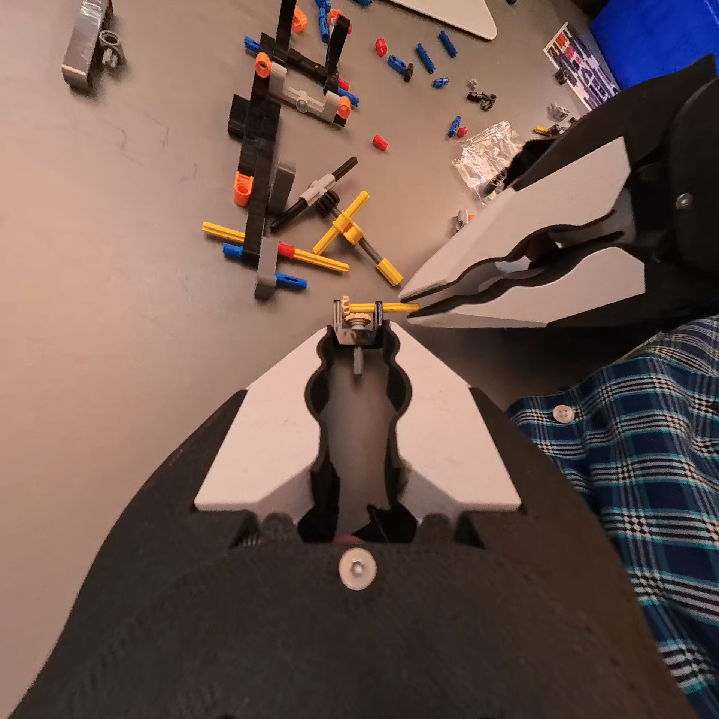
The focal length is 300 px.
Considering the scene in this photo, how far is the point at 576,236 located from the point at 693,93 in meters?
0.054

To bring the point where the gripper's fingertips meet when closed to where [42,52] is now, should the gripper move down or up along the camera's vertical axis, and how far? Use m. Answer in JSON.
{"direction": "up", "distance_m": 0.115}

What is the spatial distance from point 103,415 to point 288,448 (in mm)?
82

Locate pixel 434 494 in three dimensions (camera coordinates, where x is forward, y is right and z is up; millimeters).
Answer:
(65, 16, -29)

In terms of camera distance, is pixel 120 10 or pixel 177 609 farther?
pixel 120 10

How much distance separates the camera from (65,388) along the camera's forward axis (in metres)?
0.106

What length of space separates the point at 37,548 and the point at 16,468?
0.085ft

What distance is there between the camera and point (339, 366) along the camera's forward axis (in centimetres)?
15.4

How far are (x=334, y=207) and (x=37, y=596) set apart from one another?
7.55 inches

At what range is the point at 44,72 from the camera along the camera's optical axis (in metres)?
0.127

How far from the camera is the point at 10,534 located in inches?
3.63

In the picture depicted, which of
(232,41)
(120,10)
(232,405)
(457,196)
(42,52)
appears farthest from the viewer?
(457,196)

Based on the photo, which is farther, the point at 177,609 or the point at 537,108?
the point at 537,108

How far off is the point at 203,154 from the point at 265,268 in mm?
69

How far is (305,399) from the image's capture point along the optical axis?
3.53 inches

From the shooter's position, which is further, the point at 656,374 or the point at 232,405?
the point at 656,374

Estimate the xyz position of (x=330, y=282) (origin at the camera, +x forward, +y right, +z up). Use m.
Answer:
(0.164, -0.016, 0.042)

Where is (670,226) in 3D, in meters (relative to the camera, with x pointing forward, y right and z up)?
(0.122, 0.125, 0.053)

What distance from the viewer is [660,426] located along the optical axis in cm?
12.4

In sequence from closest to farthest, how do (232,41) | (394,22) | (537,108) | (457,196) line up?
1. (232,41)
2. (457,196)
3. (394,22)
4. (537,108)

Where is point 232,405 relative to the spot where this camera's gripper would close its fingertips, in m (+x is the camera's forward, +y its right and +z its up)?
(-0.064, -0.037, -0.029)

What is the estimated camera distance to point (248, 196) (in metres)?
0.147

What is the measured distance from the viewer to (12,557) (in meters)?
0.091

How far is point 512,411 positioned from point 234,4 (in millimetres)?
299

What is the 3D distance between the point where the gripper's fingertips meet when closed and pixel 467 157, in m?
0.200

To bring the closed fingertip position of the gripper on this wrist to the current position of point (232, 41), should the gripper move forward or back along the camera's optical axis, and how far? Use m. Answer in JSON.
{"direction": "forward", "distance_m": 0.023}

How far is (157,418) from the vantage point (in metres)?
0.116
